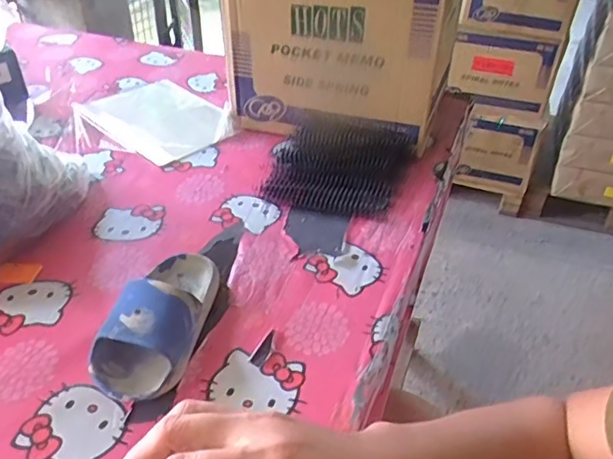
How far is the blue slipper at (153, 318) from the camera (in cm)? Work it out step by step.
Opposite edges: (188, 254), (120, 401)
Real span parallel to the image plane ≈ 15.2 cm
Span in pixels = √((188 − 120)² + (401 − 254)²) = 162 px
Focal length ≈ 540 px
Depth = focal length × real span / span in pixels = 540 × 15.2 / 162 = 50.7 cm
